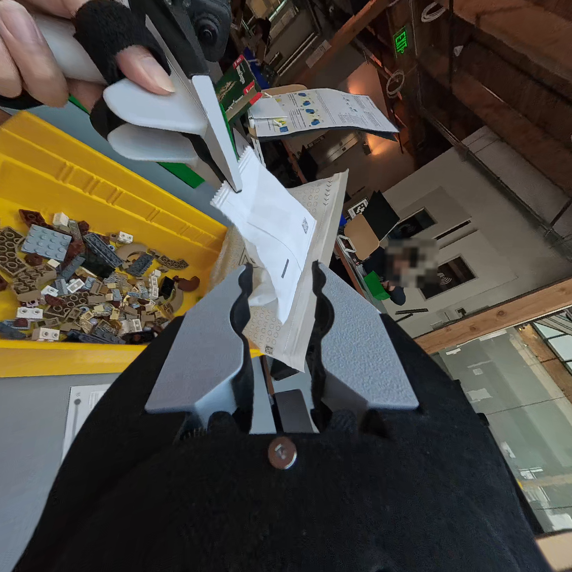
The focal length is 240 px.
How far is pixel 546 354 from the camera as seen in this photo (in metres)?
3.060

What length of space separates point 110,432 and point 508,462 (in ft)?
14.410

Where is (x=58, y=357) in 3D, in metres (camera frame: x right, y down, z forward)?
(-0.164, 0.052, 0.173)

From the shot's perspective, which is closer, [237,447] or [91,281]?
[237,447]

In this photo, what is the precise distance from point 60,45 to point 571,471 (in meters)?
4.581

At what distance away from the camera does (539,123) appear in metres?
3.215

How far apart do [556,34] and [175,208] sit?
4.159 m

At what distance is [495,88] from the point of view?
11.694 ft

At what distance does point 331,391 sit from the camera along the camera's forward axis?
0.070 meters

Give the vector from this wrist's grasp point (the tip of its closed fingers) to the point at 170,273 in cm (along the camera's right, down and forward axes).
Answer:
(-18.2, -0.7, 23.0)

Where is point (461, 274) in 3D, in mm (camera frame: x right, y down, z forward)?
(2860, -192, 3915)

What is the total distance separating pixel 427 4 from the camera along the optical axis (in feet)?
12.448

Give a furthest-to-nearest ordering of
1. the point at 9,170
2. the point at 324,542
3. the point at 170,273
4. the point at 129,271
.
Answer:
the point at 170,273, the point at 129,271, the point at 9,170, the point at 324,542

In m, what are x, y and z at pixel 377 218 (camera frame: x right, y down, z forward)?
(0.693, -0.509, 1.810)

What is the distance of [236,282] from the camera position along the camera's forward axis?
0.371ft

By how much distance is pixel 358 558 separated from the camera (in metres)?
0.038

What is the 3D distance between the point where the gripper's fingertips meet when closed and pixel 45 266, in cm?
26.0

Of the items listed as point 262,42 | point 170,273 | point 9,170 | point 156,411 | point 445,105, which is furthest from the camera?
point 445,105

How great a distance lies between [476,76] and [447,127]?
91.2cm

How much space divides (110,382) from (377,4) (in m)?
5.797

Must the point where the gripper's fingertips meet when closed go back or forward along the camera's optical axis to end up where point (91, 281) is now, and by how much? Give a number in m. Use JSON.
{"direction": "forward", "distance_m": 0.115}

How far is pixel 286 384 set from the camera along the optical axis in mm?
489

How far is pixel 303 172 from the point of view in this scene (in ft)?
7.499

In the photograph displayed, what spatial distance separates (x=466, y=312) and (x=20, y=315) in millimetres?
4740

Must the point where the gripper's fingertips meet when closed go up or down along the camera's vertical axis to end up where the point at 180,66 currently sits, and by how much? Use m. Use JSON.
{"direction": "up", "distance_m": 0.110}

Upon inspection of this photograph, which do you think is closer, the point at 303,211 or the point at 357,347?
the point at 357,347

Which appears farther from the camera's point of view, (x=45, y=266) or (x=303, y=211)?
(x=45, y=266)
